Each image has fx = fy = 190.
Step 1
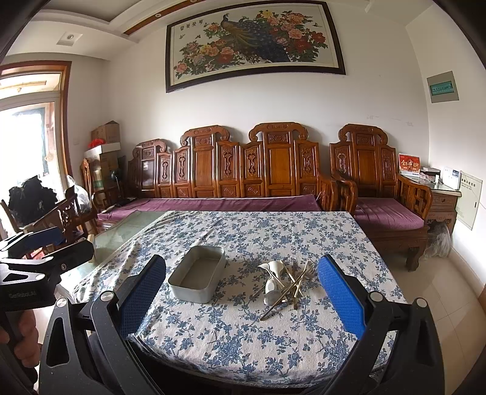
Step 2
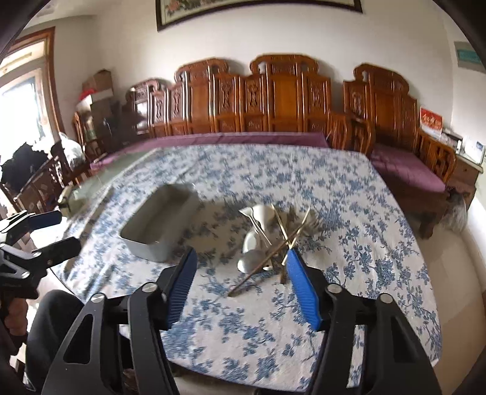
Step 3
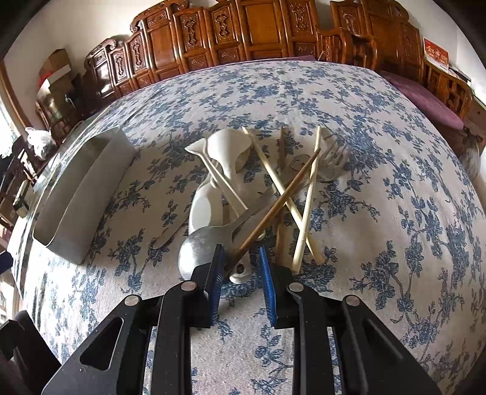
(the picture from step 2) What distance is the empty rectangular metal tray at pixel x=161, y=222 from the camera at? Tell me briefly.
43 cm from the camera.
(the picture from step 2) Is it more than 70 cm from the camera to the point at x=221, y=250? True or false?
false
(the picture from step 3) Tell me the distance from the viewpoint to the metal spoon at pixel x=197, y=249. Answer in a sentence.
It's about 13 cm away.
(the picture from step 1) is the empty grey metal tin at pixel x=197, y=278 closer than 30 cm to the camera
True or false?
false
